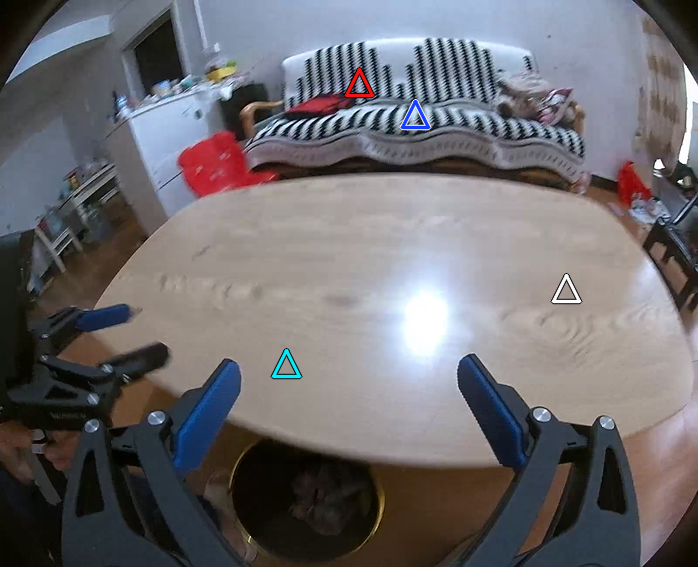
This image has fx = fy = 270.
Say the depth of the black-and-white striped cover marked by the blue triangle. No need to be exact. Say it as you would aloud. ninety-seven centimetres
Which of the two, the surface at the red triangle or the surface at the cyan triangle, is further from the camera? the surface at the red triangle
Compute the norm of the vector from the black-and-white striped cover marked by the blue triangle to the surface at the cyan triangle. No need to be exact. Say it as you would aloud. one hundred fourteen centimetres
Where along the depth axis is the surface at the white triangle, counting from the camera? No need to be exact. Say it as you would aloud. twenty-seven centimetres
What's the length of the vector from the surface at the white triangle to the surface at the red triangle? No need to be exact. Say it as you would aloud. one hundred fifty-six centimetres
